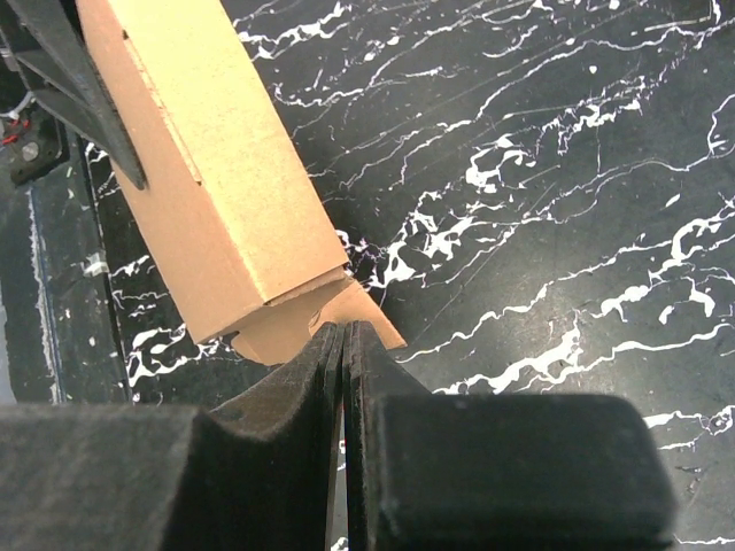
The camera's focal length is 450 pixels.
Input: Which is the more distant of the point at (69, 493) and the point at (151, 224)?
A. the point at (69, 493)
B. the point at (151, 224)
Output: B
Input: The point at (585, 194) is how far from the camera?
A. 135.2 cm
B. 28.5 cm
C. 62.1 cm
Output: B
Input: How distant is the point at (405, 18) from the point at (6, 235)?
A. 43.2 cm
B. 24.5 cm
C. 76.4 cm
Output: A
